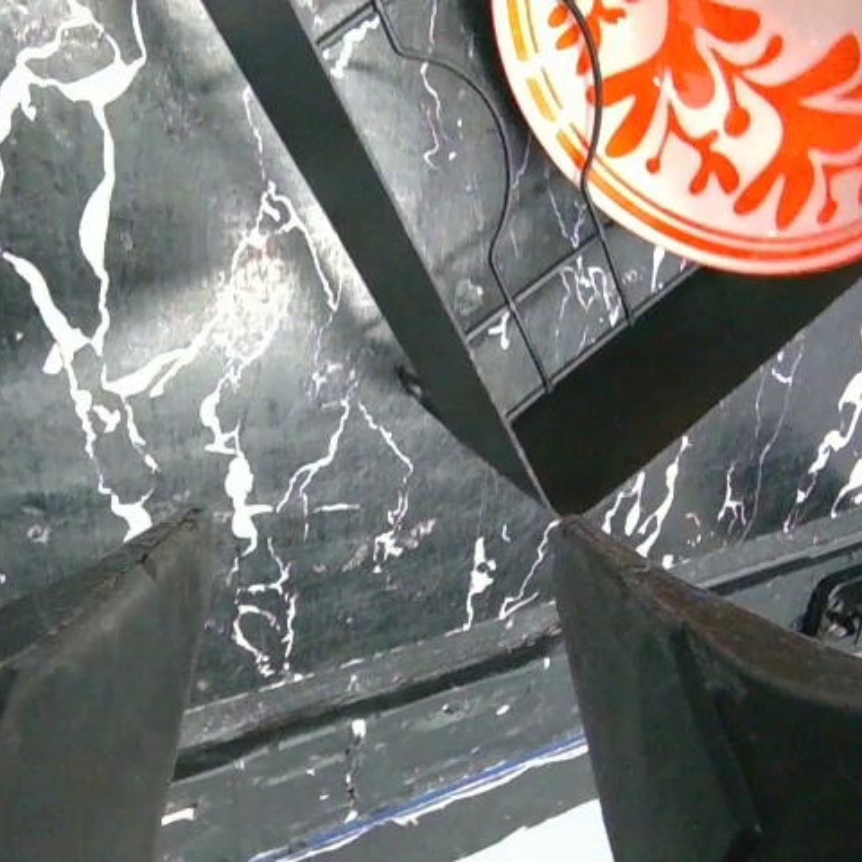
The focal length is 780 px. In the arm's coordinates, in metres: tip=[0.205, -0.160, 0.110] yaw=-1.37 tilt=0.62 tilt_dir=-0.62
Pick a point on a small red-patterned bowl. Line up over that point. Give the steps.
Small red-patterned bowl: at (794, 106)
Where the gripper would land: (229, 368)
Offset right in the picture: about 0.140 m
Offset up in the picture: about 0.070 m
Picture right, in the arm's axes = (cos(yaw), sin(yaw)) = (cos(-1.37), sin(-1.37)) = (0.199, -0.980)
Picture up, in the arm's axes = (-sin(yaw), cos(yaw)) = (0.980, 0.199)
Move = offset right * picture right + offset up * picture up = 0.140 * (0.199, -0.980) + 0.070 * (0.980, 0.199) = (0.096, -0.123) m
New position = tip + move = (0.205, -0.160) + (0.096, -0.123) = (0.301, -0.283) m
Distance to move = sqrt(0.096^2 + (-0.123)^2) = 0.156 m
Lined up to begin with (within 0.02 m)? 0.156 >= 0.02, so no
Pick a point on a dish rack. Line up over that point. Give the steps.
Dish rack: at (566, 408)
Where the gripper would land: (229, 368)
Offset right in the picture: about 0.090 m
Offset up in the picture: about -0.015 m
Picture right, in the arm's axes = (cos(yaw), sin(yaw)) = (cos(-1.37), sin(-1.37)) = (0.199, -0.980)
Picture up, in the arm's axes = (-sin(yaw), cos(yaw)) = (0.980, 0.199)
Move = offset right * picture right + offset up * picture up = 0.090 * (0.199, -0.980) + (-0.015) * (0.980, 0.199) = (0.003, -0.091) m
New position = tip + move = (0.205, -0.160) + (0.003, -0.091) = (0.208, -0.251) m
Distance to move = sqrt(0.003^2 + (-0.091)^2) = 0.091 m
Lined up to begin with (within 0.02 m)? 0.091 >= 0.02, so no
